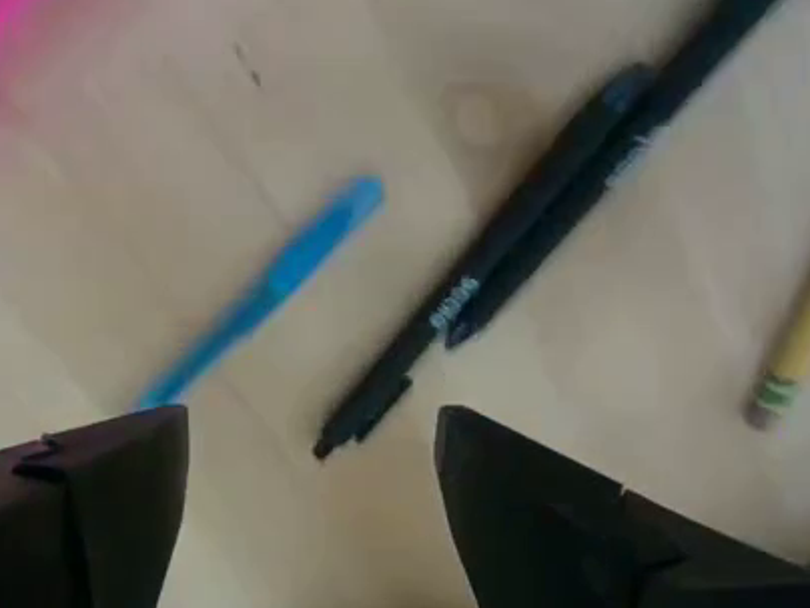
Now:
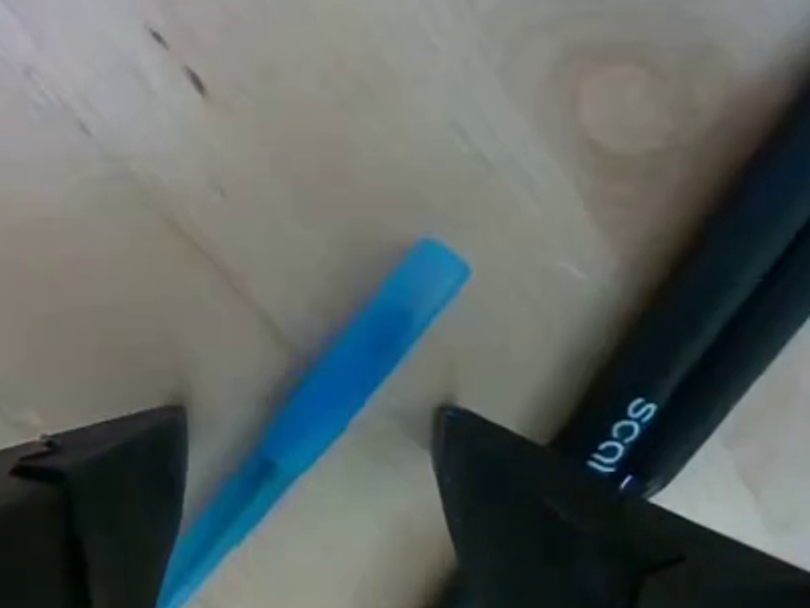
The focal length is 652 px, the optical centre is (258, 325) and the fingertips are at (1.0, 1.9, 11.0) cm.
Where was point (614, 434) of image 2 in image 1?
[452, 294]
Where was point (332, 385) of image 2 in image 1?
[306, 247]
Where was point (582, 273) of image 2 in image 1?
[449, 205]
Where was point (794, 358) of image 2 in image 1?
[561, 268]
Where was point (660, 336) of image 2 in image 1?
[485, 245]
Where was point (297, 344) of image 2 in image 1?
[290, 221]
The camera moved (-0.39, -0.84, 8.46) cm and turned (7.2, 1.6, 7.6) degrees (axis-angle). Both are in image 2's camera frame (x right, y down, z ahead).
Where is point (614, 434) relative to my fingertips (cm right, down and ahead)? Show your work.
Match in image 1: (452, 294)
Lens distortion: small
Without the rotation = (452, 294) rotated by (-7.2, -1.6, -7.6) degrees = (432, 352)
Parallax in x = 432 − 614 = -182 px
Pixels from centre = 432 − 258 = 174 px
Depth = (focal length × move right − pixels from centre × move ahead) / parallax = (652 × (-0.39) − 174 × 8.46) / (-182) = (-254.28 − 1472.04) / (-182) = -1726.32 / (-182) = 9.5 cm
Right of the camera = (x − centre x) × depth / focal length = (614 − 258) × 9.5 / 652 = 5.2 cm
Down from the camera = (y − centre y) × depth / focal length = (434 − 325) × 9.5 / 652 = 1.6 cm
From the fingertips = (right, down, depth) − fingertips = (5.2, 1.6, 9.5) − (1.0, 1.9, 11.0) = (4.2, -0.3, -1.5) cm
Between the fingers? maybe
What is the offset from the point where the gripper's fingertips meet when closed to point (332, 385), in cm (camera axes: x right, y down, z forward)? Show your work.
Match in image 1: (306, 247)
Lens distortion: small
Without the rotation = (306, 247) rotated by (-7.2, -1.6, -7.6) degrees = (282, 325)
Parallax in y = 325 − 385 = -60 px
Pixels from centre = 325 − 325 = 0 px
Depth = (focal length × move down − pixels from centre × move ahead) / parallax = (652 × (-0.84) − 0 × 8.46) / (-60) = (-547.68 − 0) / (-60) = -547.68 / (-60) = 9.1 cm
Right of the camera = (x − centre x) × depth / focal length = (332 − 258) × 9.1 / 652 = 1.0 cm
Down from the camera = (y − centre y) × depth / focal length = (385 − 325) × 9.1 / 652 = 0.8 cm
From the fingertips = (right, down, depth) − fingertips = (1.0, 0.8, 9.1) − (1.0, 1.9, 11.0) = (0.0, -1.1, -1.9) cm
Between the fingers? maybe
